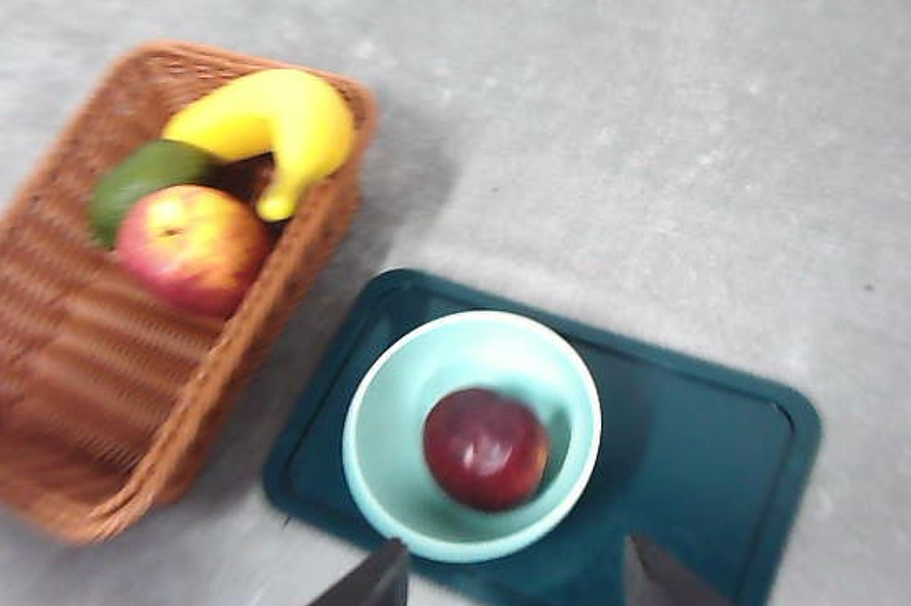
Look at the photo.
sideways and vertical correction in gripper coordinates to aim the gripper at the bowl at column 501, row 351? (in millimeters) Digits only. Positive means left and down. (6, 50)
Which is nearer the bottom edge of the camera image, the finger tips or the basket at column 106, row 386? The finger tips
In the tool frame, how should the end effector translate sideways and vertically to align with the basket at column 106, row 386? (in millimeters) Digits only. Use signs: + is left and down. (242, 90)
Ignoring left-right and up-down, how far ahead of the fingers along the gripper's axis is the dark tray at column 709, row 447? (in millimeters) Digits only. 238
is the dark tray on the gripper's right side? Yes
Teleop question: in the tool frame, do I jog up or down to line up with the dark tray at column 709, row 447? down
